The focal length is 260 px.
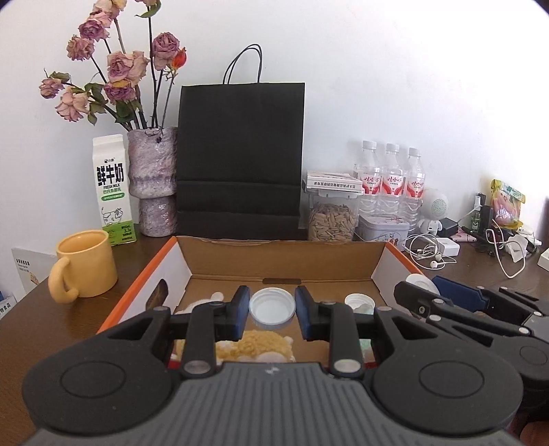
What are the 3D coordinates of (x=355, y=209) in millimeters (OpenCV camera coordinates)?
(173, -41, 514)

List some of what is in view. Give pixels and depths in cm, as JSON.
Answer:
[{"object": "milk carton", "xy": [113, 188], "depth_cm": 44.7}, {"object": "seed jar", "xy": [331, 216], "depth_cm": 50.3}, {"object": "open red cardboard box", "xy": [274, 255], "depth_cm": 37.3}, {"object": "black paper bag", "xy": [240, 154], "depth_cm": 47.7}, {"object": "yellow mug", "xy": [84, 267], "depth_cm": 28.8}, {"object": "white bottle cap", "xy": [273, 309], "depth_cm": 12.9}]

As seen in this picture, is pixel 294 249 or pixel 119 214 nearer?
pixel 294 249

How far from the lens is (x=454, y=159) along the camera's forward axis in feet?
1.85

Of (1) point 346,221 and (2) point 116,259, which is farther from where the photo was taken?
(1) point 346,221

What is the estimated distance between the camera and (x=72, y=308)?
0.27 metres

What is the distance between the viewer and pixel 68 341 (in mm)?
216

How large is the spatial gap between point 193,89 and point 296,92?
0.674 feet

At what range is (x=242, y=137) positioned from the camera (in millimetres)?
467

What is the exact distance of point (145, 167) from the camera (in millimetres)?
469

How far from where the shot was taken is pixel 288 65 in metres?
0.51

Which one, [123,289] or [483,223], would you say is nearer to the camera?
[123,289]

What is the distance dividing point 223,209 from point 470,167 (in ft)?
2.27

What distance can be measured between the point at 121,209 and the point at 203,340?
50.0 cm

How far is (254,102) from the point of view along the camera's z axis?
1.464ft

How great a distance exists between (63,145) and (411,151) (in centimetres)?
98.8

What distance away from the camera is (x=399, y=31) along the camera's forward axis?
0.45m

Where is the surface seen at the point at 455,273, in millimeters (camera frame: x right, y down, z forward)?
(365, 89, 412)
